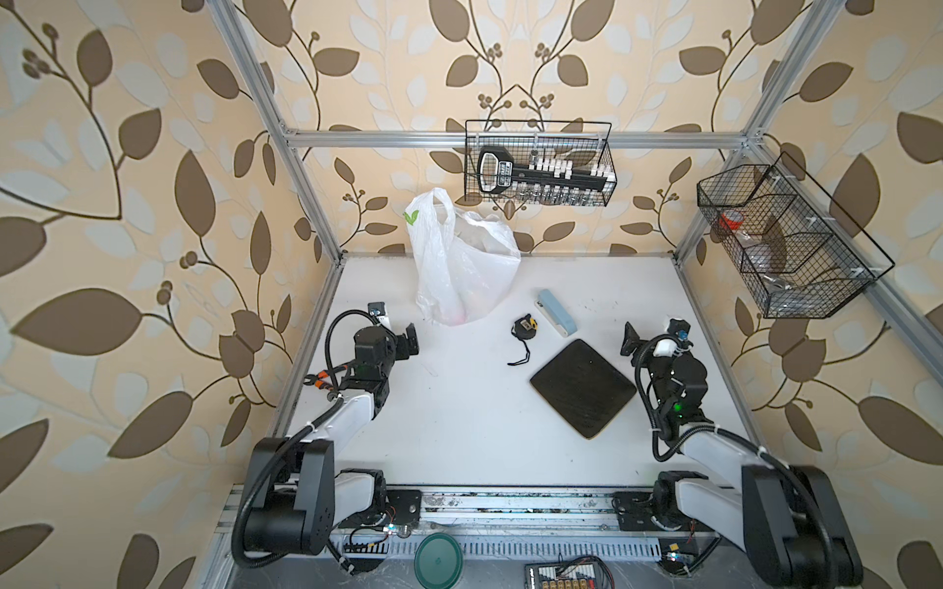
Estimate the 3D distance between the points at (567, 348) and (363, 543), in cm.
64.4
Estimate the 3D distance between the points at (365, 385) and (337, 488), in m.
0.174
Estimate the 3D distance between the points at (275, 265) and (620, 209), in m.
0.990
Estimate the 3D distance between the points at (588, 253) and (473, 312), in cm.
48.6
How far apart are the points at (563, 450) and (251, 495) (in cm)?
66.1
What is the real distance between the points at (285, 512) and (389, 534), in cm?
37.8
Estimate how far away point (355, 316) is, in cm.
77.1
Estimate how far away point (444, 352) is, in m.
1.076
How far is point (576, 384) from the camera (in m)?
0.948
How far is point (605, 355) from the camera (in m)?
0.997
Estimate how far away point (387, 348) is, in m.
0.726
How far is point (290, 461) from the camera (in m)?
0.462
